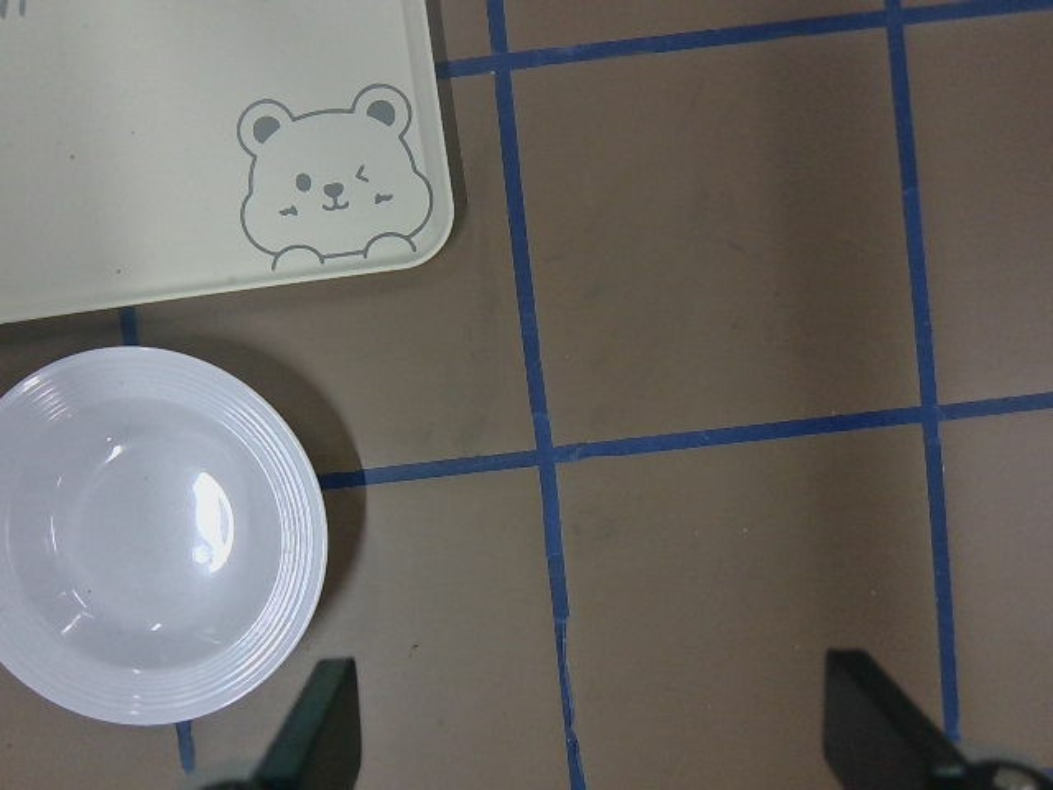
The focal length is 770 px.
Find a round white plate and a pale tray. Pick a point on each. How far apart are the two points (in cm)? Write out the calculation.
Round white plate: at (298, 543), depth ~ 45.1 cm
Pale tray: at (165, 163), depth ~ 46.1 cm
Difference across the image ~ 24.2 cm
Depth difference = 46.1 - 45.1 = 1.0 cm
Distance = sqrt(difference across the image**2 + depth difference**2) = sqrt(24.2**2 + 1.0**2) = 24.2 cm
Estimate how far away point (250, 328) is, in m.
0.47
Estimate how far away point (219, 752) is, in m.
0.49
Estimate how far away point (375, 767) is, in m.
0.49
